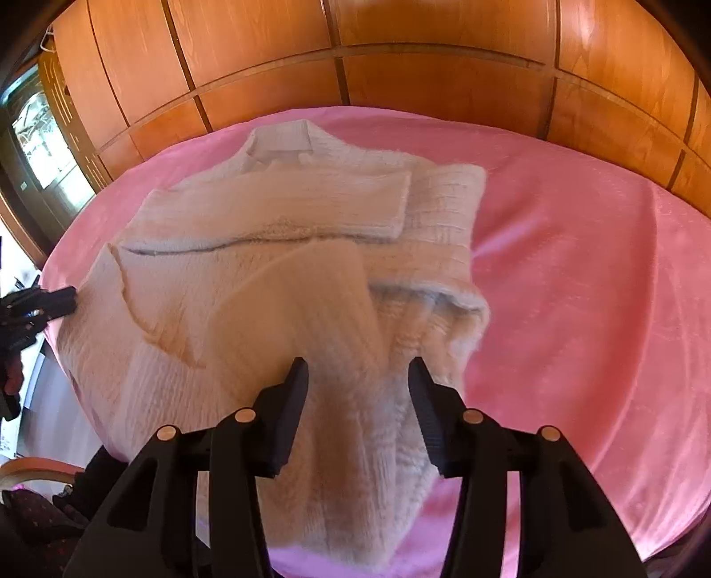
The point at column 533, row 278 — depth? Reply in plain English.

Close to 6.7 in.

The point at column 546, row 483 — depth? Reply in plain English.

Close to 1.7 in.

The point at column 439, row 153 — depth? Reply in plain English.

Close to 11.3 in.

The point at column 189, row 269 — depth? Reply in plain English.

Close to 8.4 in.

The point at column 507, row 326 — depth? Reply in plain English.

Close to 6.1 in.

The point at column 356, row 86 — depth? Reply in plain English.

Close to 15.7 in.

